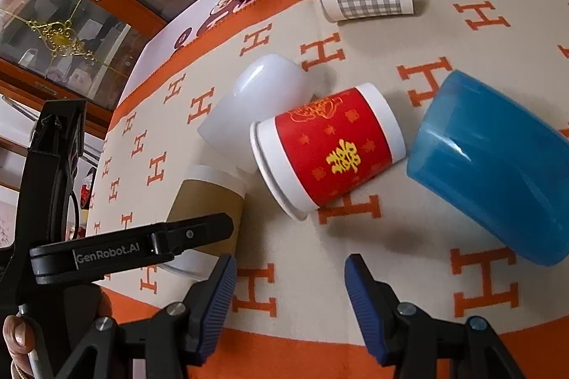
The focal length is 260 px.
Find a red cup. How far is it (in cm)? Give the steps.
Position in the image: (326, 152)
Opposite edges: (263, 179), (393, 114)
Span in pixels = √((393 − 263)² + (179 − 114)²) = 145 px
Real span ≈ 7.7 cm
Depth = focal length × real span / span in pixels = 260 × 7.7 / 145 = 13.8 cm
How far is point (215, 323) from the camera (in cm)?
8.0
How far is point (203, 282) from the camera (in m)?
0.10
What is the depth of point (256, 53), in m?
0.28
